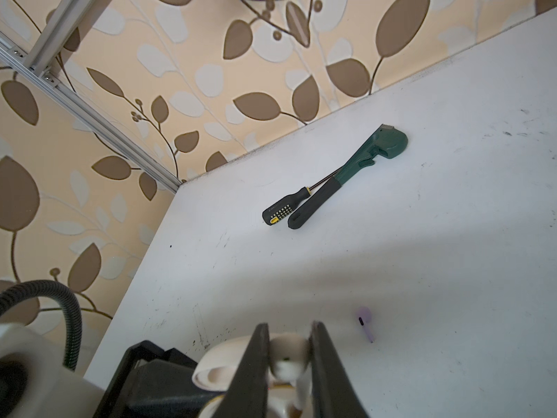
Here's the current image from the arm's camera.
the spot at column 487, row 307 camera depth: 204 mm
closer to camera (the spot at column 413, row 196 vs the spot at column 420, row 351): the spot at column 420, row 351
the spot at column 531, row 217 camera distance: 218 mm
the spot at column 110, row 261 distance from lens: 651 mm
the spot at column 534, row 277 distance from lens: 196 mm
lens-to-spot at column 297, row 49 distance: 467 mm
